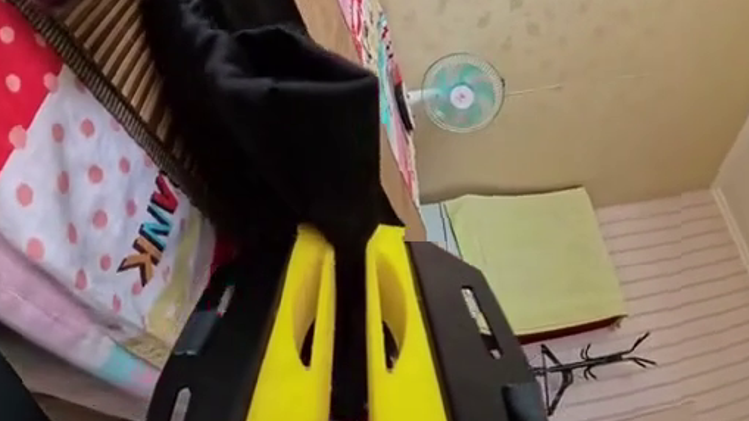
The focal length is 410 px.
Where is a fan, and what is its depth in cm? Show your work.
Pixel: (462, 93)
Edges: (437, 126), (485, 60)
Apparent size = sqrt((485 - 437)^2 + (126 - 60)^2) = 82 px
True size: about 45.9 cm
Distance = focal length * true size / apparent size = 410 * 45.9 / 82 = 229.5 cm
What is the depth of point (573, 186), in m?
3.400
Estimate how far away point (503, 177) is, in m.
3.326
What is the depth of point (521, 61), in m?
2.408
